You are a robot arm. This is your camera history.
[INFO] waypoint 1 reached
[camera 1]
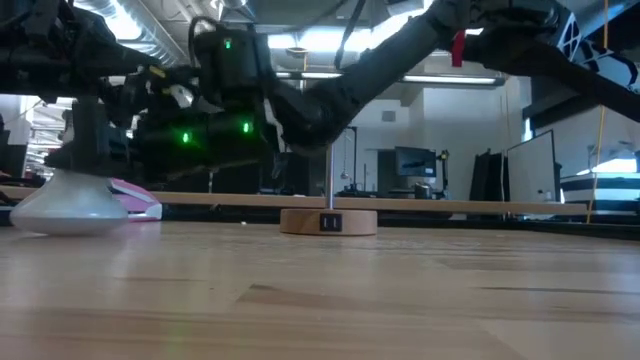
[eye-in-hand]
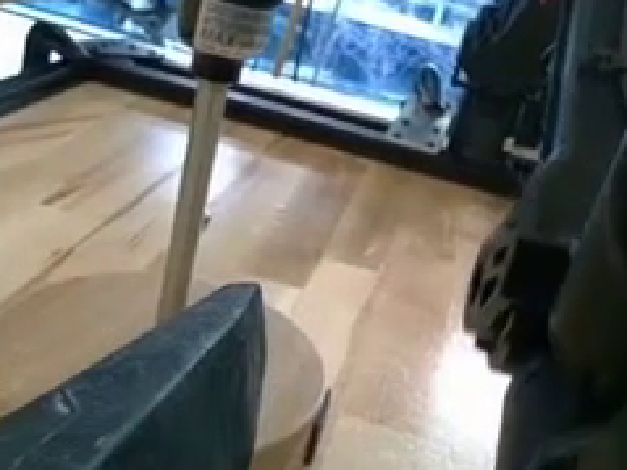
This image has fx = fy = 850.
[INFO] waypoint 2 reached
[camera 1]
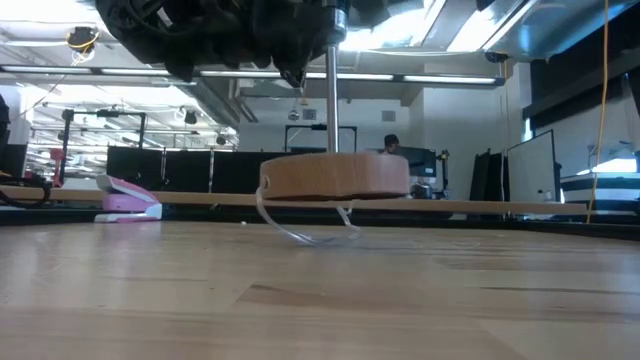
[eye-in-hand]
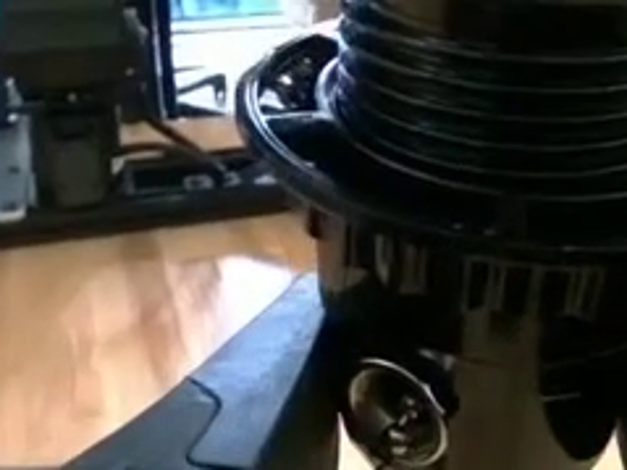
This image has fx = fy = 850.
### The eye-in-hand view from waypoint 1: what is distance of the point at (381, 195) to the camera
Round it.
Relative to the camera, the point at (381, 195) sits at a depth of 69 cm.

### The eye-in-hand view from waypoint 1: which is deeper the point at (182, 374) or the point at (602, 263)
Given the point at (182, 374) and the point at (602, 263), the farther one from the lens is the point at (602, 263).

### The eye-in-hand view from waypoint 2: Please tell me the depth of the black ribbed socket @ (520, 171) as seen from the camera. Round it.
The black ribbed socket @ (520, 171) sits 7 cm from the camera.

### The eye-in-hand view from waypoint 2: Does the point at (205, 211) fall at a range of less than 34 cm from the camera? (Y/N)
N

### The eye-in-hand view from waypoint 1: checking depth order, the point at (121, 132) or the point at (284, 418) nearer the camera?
Between the point at (121, 132) and the point at (284, 418), the one closer to the camera is the point at (284, 418).

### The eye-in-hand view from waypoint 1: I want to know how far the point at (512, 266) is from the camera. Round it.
The camera's distance to the point at (512, 266) comes out to 25 cm.

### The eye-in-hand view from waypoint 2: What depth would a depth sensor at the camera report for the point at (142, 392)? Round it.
The camera is separated from the point at (142, 392) by 43 cm.

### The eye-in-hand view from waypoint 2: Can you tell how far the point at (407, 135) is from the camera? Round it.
The camera's distance to the point at (407, 135) comes out to 8 cm.

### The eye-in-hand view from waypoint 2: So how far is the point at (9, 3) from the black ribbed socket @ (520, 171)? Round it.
The distance separating the point at (9, 3) and the black ribbed socket @ (520, 171) is roughly 45 cm.

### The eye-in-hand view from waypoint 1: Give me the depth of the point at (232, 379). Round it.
Judging by eye, the point at (232, 379) is 9 cm from the camera.

